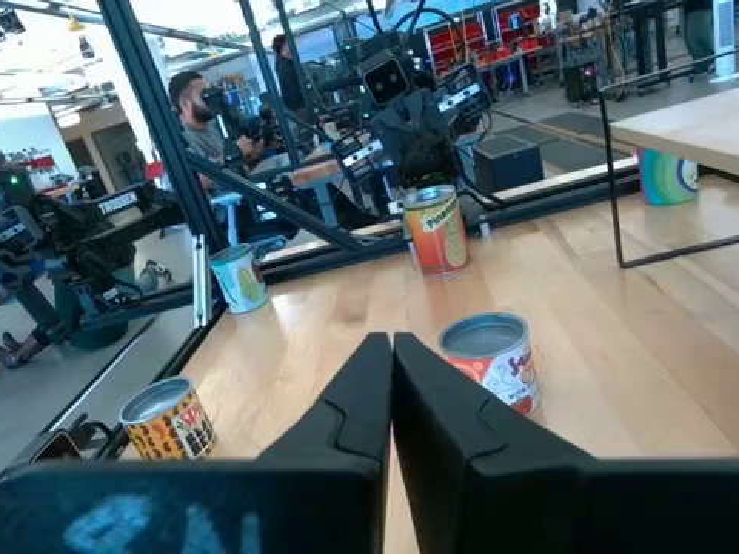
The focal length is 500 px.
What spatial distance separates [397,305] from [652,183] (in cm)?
36.8

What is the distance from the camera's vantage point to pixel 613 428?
12.88 inches

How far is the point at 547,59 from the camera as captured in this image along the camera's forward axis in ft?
14.44

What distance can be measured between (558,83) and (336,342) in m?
4.63

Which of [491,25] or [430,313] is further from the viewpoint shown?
[491,25]

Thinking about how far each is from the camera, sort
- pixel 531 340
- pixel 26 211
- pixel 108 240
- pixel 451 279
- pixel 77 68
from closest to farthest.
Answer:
pixel 531 340 < pixel 451 279 < pixel 26 211 < pixel 108 240 < pixel 77 68

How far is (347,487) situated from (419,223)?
60.6 cm

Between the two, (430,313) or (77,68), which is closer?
(430,313)

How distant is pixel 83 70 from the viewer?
12.999ft

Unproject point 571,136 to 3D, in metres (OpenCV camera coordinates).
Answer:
(1.520, -1.064, 3.767)

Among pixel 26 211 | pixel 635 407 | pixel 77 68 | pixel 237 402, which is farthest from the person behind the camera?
pixel 77 68

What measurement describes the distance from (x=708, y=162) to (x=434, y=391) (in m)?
0.33

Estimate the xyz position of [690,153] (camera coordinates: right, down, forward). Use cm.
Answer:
(21.6, -8.4, 34.0)

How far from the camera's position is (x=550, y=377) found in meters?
0.39

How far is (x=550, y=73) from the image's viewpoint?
4445mm

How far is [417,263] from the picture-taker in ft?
2.29

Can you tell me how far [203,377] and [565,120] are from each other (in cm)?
439.3

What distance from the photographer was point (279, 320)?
0.65 metres

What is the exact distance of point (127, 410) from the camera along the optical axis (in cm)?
41.5

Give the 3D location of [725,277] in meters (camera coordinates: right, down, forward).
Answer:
(0.316, 0.001, 0.449)

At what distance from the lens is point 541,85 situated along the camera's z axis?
4458 mm

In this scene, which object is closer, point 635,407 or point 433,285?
point 635,407

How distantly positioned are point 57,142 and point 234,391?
4622 mm
